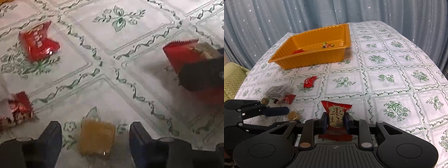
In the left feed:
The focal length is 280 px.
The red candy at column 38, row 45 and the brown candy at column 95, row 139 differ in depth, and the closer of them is the brown candy.
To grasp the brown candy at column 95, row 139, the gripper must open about 0.9 inches.
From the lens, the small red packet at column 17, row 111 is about 6.8 inches away.
